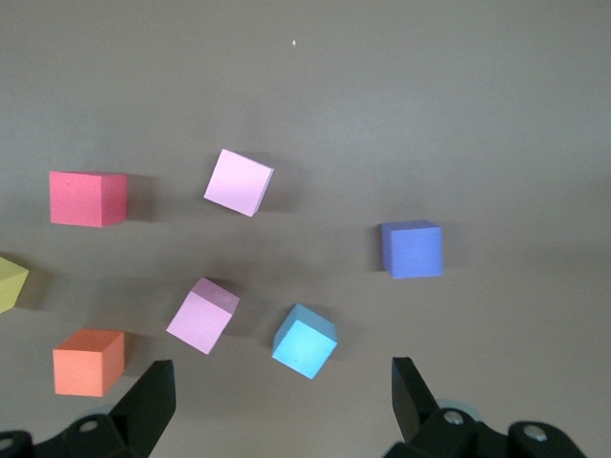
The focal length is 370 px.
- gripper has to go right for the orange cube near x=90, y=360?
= no
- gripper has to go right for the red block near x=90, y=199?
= no
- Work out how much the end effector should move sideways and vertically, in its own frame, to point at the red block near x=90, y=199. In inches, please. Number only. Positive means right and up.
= [-9.3, 2.5]
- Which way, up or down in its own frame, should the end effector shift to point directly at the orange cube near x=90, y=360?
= down
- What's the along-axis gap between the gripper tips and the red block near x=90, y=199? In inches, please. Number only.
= 10.5
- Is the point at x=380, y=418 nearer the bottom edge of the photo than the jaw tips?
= yes
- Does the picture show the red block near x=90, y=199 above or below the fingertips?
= above
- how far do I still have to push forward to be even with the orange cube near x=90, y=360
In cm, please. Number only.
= 28.1
